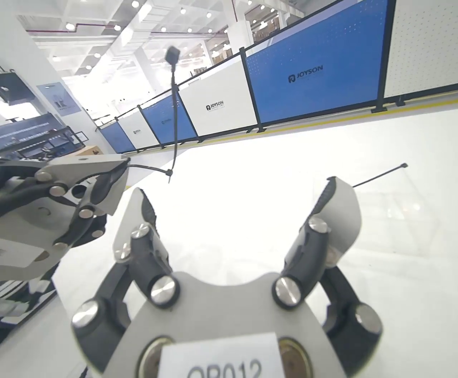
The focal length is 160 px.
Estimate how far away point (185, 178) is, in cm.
46.7
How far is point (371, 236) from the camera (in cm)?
18.0
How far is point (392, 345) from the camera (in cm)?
11.2
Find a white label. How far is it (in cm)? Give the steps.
Pixel: (218, 354)
Edges: (160, 355), (280, 355)
Size in the image = 280 - 160 = 120 px
Real size ~ 3.2 cm
Depth = focal length * real size / size in the image = 160 * 3.2 / 120 = 4.3 cm
